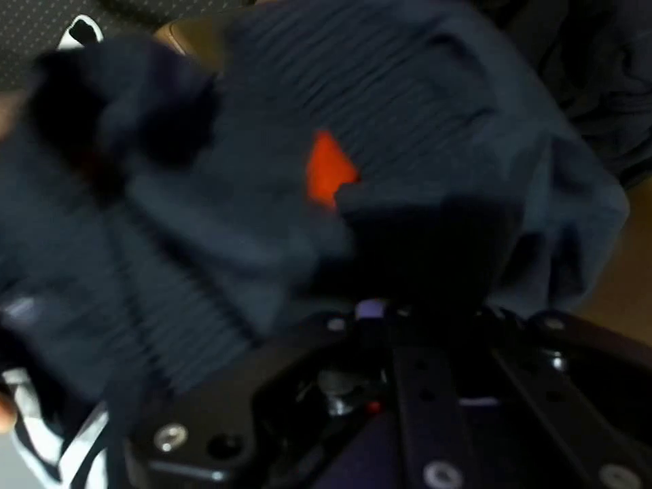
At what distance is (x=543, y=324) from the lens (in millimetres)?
122

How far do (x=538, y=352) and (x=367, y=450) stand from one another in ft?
0.145

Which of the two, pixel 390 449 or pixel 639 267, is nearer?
pixel 390 449

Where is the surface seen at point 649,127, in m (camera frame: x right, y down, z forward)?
(0.396, -0.144, 0.612)

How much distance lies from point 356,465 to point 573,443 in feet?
0.110

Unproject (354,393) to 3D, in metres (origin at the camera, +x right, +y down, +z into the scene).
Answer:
(0.007, 0.036, 0.122)

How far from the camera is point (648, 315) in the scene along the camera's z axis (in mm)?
572

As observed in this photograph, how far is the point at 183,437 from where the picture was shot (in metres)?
0.085

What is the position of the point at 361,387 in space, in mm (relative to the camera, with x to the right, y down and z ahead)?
(9, 35, 122)

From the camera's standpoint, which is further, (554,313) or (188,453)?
(554,313)

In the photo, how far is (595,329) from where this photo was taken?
4.75 inches

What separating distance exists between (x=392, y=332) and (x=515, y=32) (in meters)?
0.636

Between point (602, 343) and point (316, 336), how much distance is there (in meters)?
0.065

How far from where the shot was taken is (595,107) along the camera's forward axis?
2.079 ft

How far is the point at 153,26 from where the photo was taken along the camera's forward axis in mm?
1264

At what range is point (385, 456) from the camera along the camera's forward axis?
8.3cm

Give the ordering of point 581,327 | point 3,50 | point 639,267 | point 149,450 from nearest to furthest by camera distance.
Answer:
1. point 149,450
2. point 581,327
3. point 639,267
4. point 3,50

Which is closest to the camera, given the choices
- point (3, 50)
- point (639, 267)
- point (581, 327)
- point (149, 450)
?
point (149, 450)

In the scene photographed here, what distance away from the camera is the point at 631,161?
641 mm

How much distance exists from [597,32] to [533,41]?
3.20 inches

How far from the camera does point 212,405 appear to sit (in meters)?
0.093

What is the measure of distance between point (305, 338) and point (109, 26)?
4.648ft

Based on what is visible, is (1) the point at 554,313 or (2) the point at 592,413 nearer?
(2) the point at 592,413
